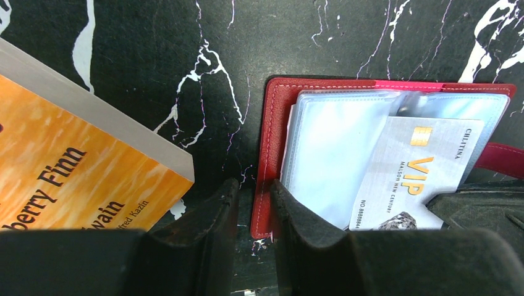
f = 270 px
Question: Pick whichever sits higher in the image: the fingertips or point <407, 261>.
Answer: the fingertips

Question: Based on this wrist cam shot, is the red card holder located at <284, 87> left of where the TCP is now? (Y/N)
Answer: N

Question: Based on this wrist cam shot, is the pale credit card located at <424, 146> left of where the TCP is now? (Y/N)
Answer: N

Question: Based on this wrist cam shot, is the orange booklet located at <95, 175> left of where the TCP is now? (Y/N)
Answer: Y

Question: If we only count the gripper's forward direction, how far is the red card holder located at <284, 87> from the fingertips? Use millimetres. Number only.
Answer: 21

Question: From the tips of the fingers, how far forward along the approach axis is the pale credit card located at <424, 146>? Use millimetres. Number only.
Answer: 13

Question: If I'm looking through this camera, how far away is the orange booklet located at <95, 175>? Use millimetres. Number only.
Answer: 103

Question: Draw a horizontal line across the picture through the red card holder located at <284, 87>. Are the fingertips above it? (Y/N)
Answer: N

